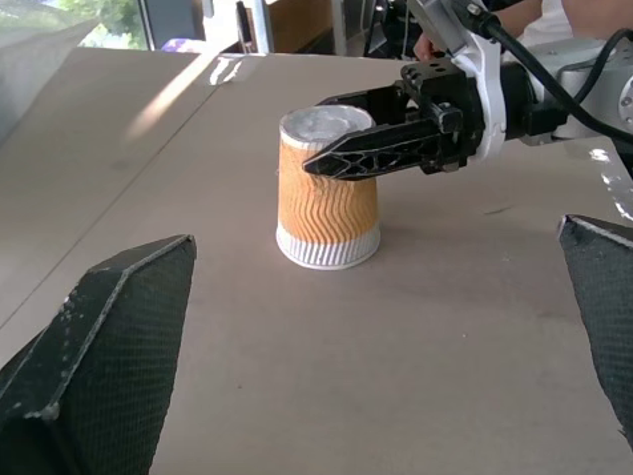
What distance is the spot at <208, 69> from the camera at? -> About 23.8 inches
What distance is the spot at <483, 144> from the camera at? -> About 11.2 inches
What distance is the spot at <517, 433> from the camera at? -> About 9.5 inches
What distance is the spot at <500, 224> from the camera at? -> About 14.2 inches
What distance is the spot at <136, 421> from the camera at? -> About 2.9 inches
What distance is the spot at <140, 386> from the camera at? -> About 3.0 inches
